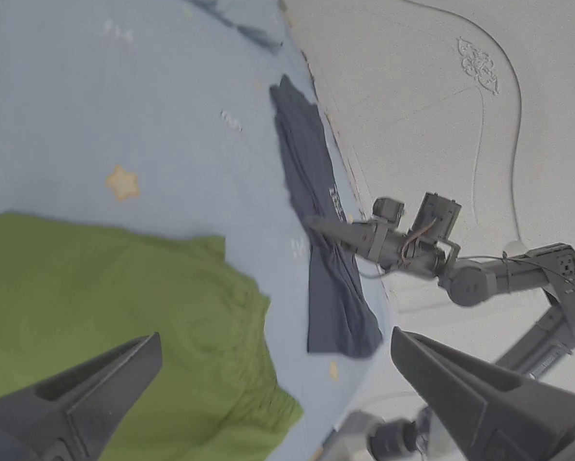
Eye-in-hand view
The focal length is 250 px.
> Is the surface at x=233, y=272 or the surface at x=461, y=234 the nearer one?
the surface at x=233, y=272
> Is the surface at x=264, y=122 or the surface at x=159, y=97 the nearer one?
the surface at x=159, y=97
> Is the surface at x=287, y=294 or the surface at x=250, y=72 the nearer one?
the surface at x=287, y=294
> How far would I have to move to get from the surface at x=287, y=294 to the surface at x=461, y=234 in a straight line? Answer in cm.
~60.1 cm
